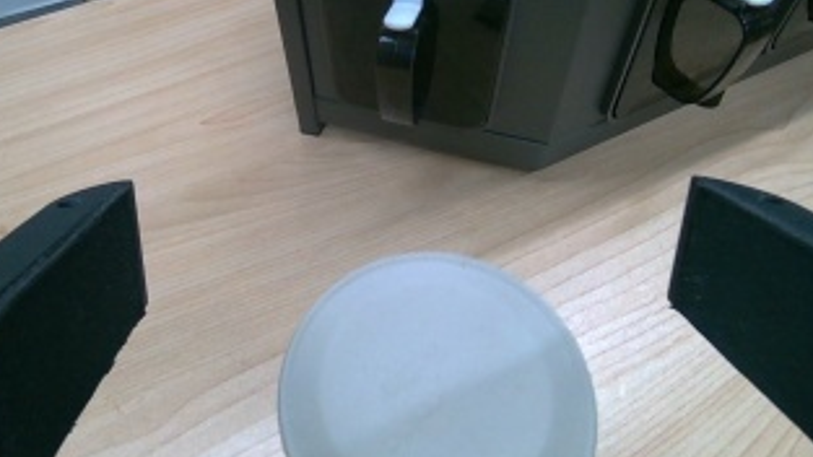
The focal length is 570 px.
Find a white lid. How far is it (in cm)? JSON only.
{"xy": [435, 377], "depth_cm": 11.0}
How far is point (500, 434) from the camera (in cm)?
10.3
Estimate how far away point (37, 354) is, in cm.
6.6
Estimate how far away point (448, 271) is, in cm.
12.3
